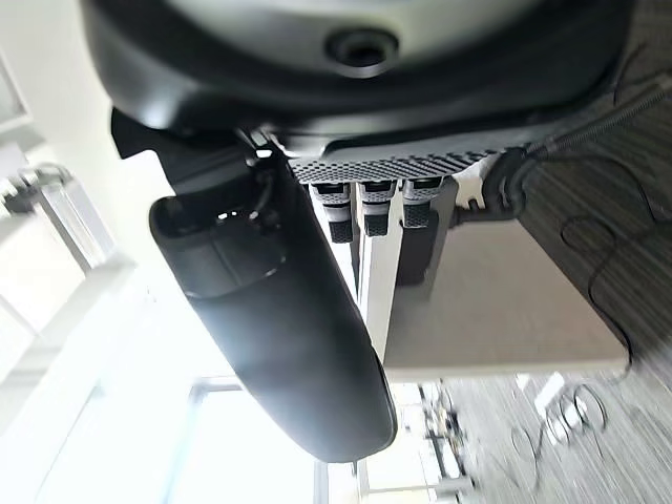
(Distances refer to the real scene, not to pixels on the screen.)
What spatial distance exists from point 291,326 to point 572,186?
4.101 ft

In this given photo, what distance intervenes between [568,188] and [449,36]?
1.264 metres

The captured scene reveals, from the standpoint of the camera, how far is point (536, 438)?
1302 millimetres

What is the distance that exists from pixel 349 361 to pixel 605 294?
116.2 cm

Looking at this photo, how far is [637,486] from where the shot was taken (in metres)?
0.845

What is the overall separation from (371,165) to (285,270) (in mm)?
33

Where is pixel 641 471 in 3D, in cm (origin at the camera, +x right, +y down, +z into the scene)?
(82.7, 56.1, 83.6)

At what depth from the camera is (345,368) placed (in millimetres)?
76

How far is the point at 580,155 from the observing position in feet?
3.210

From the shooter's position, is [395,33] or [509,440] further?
[509,440]

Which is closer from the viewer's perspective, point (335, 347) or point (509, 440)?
point (335, 347)

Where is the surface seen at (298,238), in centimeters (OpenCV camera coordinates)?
(-0.7, -0.5, 6.4)

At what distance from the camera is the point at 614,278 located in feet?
2.932

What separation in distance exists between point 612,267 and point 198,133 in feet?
3.845

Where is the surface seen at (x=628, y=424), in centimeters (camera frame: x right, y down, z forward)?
(82.0, 44.8, 87.6)

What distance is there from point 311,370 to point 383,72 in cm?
6.1

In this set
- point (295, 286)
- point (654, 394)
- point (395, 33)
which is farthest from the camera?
point (654, 394)

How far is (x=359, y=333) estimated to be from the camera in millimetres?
80

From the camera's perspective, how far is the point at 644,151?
78.0 cm

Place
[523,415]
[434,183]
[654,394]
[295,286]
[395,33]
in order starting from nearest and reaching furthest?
[395,33] < [295,286] < [434,183] < [654,394] < [523,415]

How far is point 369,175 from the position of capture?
0.090 m

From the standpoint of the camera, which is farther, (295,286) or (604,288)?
(604,288)

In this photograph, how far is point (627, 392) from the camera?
0.874m
